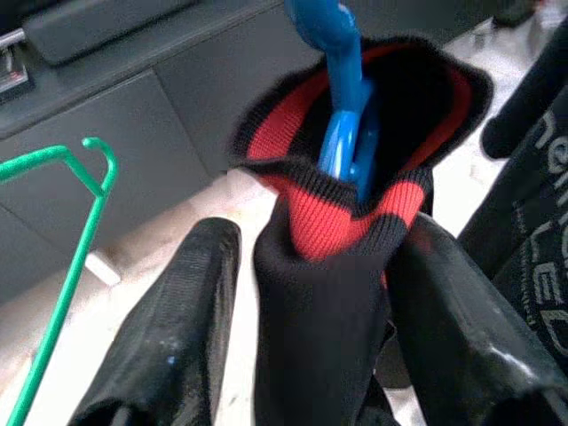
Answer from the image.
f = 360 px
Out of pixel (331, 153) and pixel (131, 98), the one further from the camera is pixel (131, 98).
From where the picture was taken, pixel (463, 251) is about three inches away.
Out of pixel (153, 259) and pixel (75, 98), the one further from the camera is pixel (153, 259).
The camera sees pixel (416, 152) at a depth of three inches.
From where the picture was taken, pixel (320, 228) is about three inches away.
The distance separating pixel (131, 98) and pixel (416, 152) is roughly twenty-seven inches.
